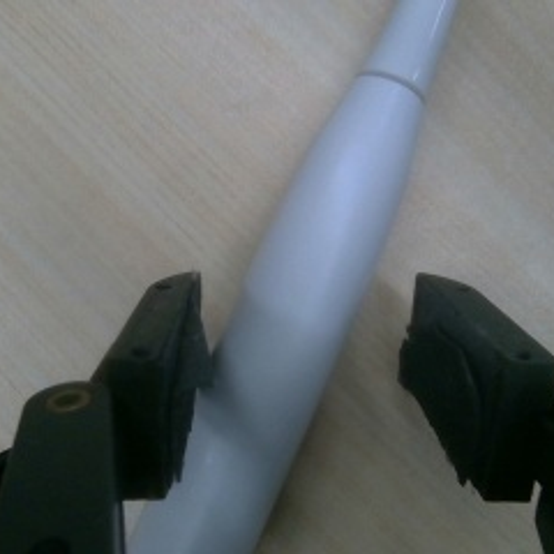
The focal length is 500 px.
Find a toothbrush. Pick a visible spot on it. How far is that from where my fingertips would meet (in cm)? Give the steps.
Where the fingertips would meet: at (299, 306), depth ≈ 11.2 cm
Toothbrush: at (312, 266), depth ≈ 10.9 cm
Forward = object depth − fingertip depth = 10.9 − 11.2 = -0.3 cm
Right of the fingertips ≈ 0.3 cm
Down from the fingertips ≈ -0.9 cm
Total distance = √(forward² + right² + down²) = √((-0.3)² + 0.3² + (-0.9)²) = 1.0 cm
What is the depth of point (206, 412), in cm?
9.4
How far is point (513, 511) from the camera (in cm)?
11.8
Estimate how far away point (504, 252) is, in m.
0.12
